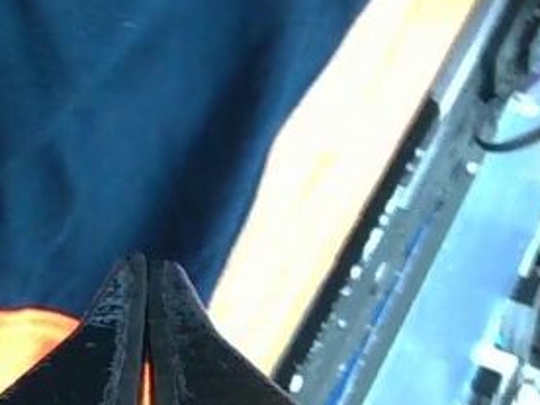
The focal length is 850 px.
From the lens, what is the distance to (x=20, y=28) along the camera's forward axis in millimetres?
115

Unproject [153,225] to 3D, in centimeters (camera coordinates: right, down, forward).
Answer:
(-2.5, 0.5, 17.7)

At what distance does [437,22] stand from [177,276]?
272mm

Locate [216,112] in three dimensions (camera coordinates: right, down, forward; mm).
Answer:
(-12, -19, 181)

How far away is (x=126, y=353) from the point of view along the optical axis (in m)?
0.099

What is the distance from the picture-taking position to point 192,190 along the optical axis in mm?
182

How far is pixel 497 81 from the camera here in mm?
487

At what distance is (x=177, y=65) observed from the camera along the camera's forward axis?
167 mm

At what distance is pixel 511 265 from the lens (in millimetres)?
857

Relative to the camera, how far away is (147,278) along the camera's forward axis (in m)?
0.131

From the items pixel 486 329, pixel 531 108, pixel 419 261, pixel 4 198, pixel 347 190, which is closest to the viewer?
pixel 4 198

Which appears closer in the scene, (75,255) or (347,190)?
(75,255)

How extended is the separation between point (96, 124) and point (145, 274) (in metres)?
0.034

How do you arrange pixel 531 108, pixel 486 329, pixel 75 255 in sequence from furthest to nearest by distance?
pixel 486 329, pixel 531 108, pixel 75 255

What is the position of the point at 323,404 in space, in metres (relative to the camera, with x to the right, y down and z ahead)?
(0.025, 0.099, 0.425)

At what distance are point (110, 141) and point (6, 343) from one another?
0.138 feet

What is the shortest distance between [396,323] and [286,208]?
0.220 meters

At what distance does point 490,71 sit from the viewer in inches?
18.87

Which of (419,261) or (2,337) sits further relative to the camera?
(419,261)

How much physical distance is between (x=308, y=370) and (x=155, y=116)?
24.1 centimetres

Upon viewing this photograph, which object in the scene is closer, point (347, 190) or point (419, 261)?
point (347, 190)

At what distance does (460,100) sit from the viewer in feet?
1.512

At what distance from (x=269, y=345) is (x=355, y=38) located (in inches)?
4.68
